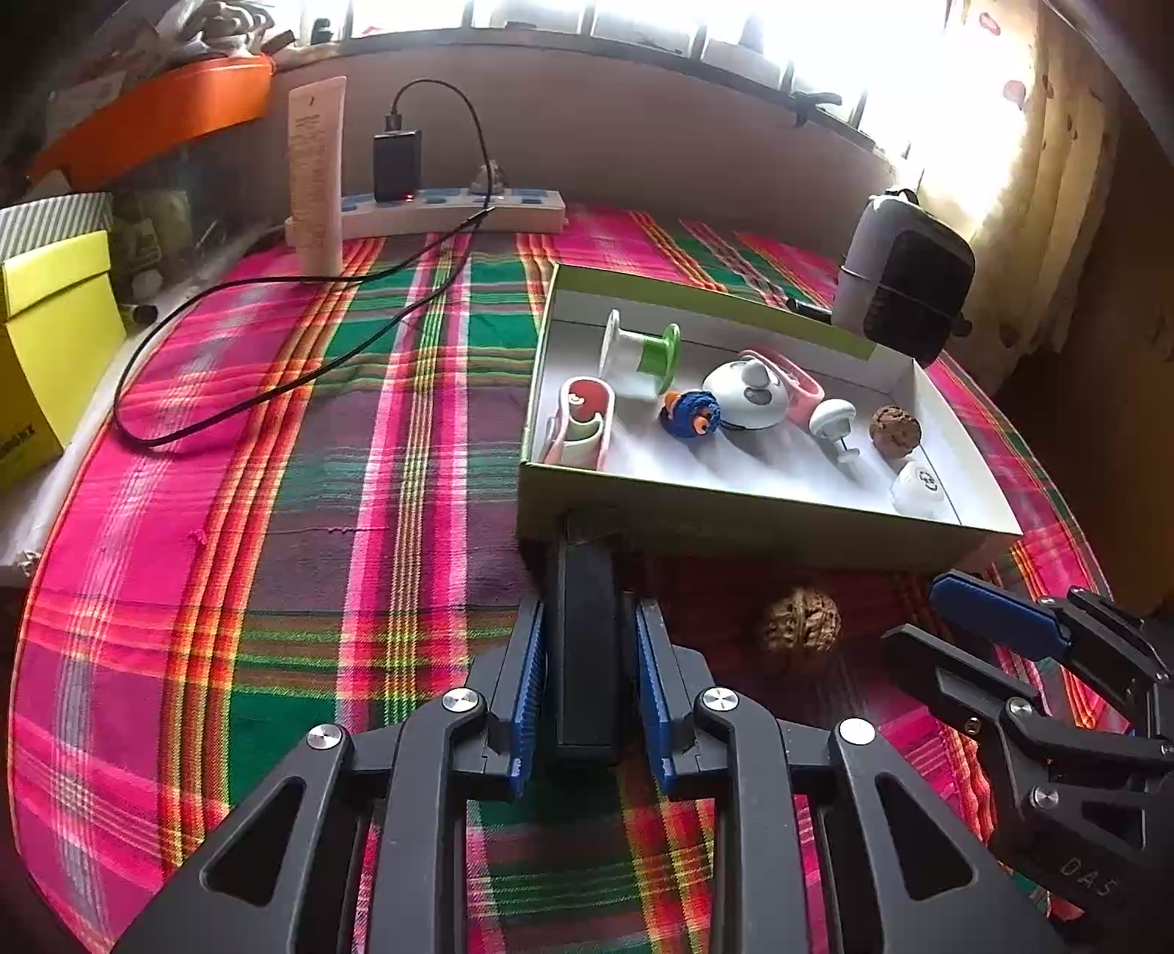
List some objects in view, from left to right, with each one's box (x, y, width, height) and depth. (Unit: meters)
1. white power strip: [285, 188, 281, 59]; 0.308 m
2. black power adapter: [373, 111, 49, 92]; 0.277 m
3. blue and orange toy: [659, 390, 62, 50]; 0.180 m
4. white round toy: [702, 353, 88, 77]; 0.189 m
5. white round toy: [809, 398, 51, 64]; 0.193 m
6. white round toy: [891, 461, 54, 56]; 0.174 m

